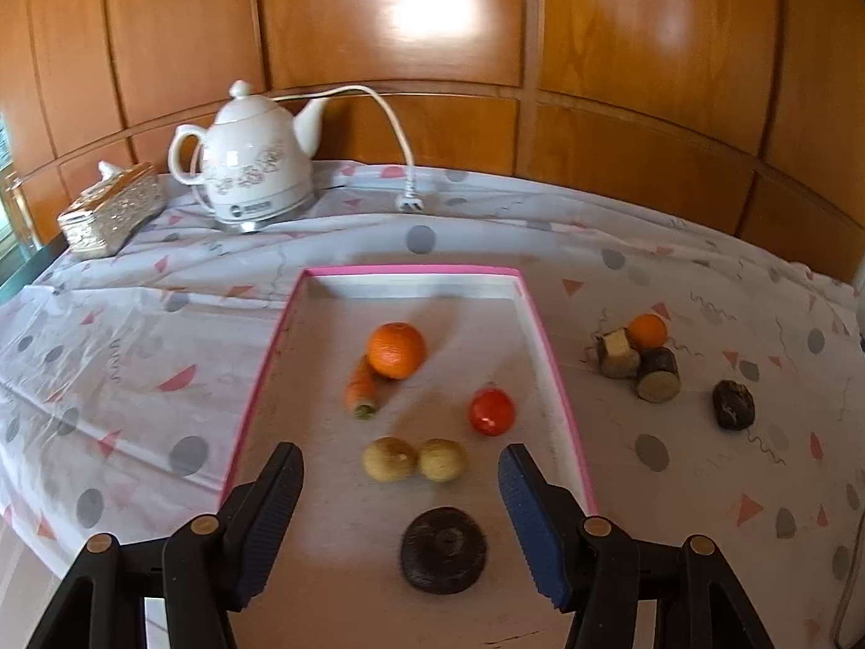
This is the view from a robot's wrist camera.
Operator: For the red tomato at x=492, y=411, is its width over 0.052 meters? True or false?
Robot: false
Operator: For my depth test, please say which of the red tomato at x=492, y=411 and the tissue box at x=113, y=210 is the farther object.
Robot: tissue box
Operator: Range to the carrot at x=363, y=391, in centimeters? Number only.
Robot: 23.6
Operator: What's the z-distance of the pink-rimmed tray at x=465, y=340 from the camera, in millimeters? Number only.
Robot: 292
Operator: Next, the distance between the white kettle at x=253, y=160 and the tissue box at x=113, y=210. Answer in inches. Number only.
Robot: 11.0
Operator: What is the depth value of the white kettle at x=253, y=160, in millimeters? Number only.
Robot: 401
